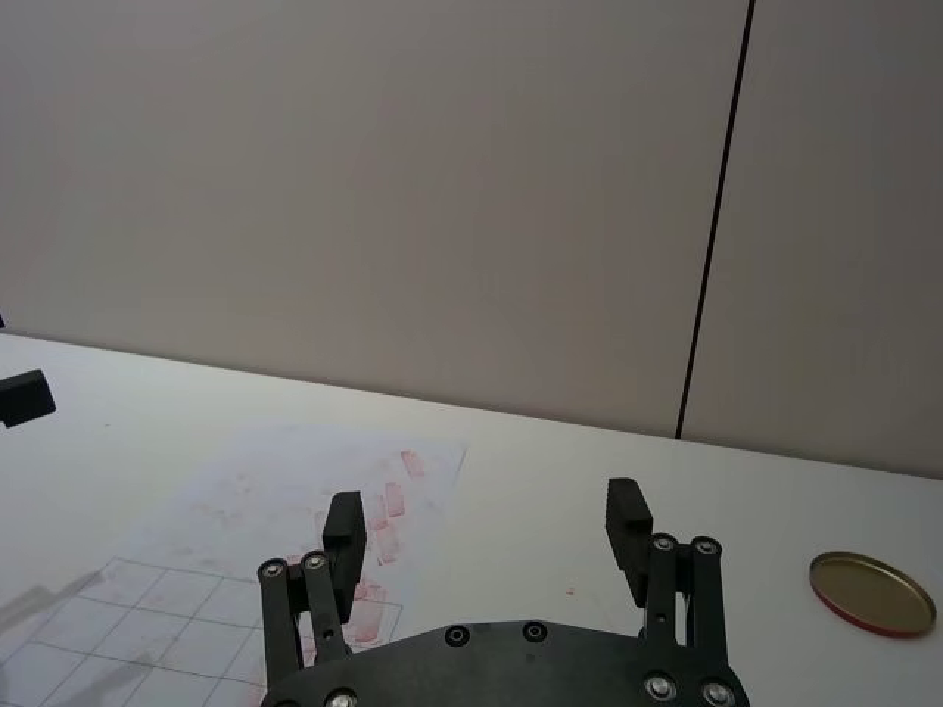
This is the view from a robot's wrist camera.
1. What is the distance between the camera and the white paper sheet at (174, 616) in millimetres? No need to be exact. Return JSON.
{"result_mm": 343}
